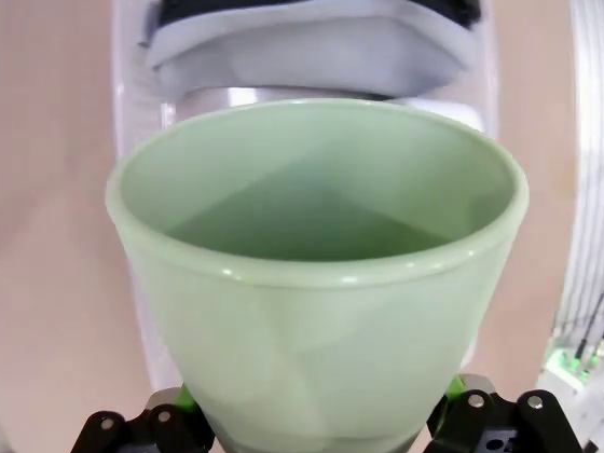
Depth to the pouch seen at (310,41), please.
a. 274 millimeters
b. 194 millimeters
b
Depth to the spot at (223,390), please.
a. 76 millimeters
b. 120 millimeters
a
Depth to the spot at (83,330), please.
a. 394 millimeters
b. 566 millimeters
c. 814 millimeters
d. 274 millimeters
d
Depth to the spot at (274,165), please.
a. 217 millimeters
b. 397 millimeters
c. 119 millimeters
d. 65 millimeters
c
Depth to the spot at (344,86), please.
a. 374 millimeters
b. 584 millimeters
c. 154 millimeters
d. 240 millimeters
d
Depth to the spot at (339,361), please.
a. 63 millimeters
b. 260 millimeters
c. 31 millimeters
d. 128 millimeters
a
